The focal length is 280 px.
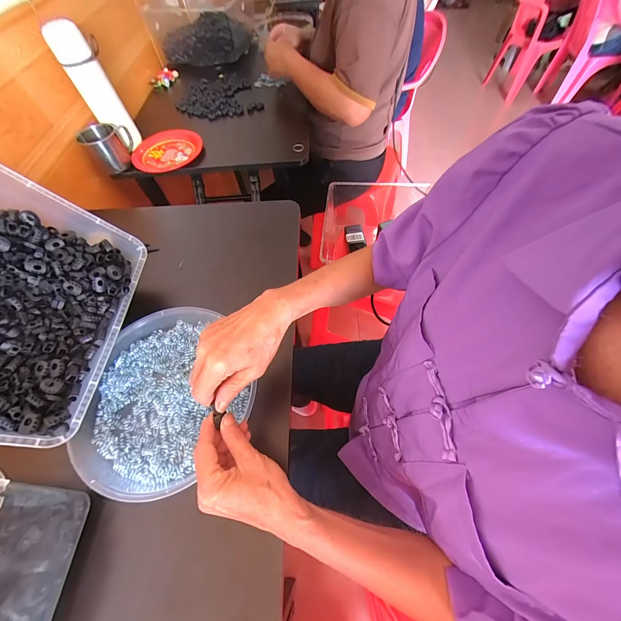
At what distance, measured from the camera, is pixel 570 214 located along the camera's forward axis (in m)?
0.172

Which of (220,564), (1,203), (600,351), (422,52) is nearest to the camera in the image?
(600,351)

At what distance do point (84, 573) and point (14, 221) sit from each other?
43.7 cm

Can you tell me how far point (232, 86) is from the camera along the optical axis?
32.90 inches

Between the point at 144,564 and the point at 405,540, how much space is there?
28.8 cm

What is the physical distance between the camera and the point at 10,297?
1.152ft

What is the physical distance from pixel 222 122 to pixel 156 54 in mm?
430

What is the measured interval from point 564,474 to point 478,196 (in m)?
0.192

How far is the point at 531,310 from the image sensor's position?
177 millimetres

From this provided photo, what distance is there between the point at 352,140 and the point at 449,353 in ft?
2.633

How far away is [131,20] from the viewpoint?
32.46 inches

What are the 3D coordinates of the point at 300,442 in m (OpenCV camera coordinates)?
(-0.019, 0.244, 0.513)

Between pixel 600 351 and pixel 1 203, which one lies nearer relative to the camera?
pixel 600 351

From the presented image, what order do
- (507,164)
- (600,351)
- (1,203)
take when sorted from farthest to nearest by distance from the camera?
(1,203)
(507,164)
(600,351)

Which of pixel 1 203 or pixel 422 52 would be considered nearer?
pixel 1 203

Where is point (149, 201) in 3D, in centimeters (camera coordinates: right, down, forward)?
(-42.8, -28.9, 73.8)

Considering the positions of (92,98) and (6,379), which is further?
(92,98)

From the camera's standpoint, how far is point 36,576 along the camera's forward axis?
0.255m

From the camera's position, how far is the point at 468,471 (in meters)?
0.208

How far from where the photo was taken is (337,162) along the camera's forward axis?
0.847 metres

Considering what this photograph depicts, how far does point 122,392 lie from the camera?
385 millimetres

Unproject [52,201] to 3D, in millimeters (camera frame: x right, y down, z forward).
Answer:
(-345, -146, 371)

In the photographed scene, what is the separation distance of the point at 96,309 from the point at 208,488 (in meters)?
0.298
